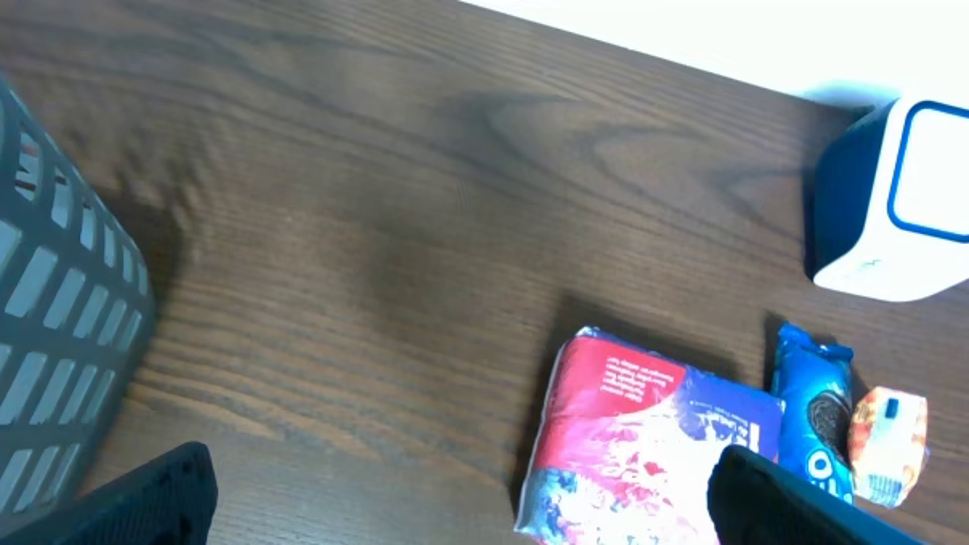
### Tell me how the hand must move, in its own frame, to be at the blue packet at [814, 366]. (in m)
right 0.237 / down 0.126 / forward 0.218

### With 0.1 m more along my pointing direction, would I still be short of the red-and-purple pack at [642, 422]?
yes

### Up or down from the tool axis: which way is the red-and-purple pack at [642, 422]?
down

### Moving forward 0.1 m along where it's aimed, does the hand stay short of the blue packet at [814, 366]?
yes

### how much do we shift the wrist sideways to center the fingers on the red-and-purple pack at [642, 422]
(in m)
right 0.098

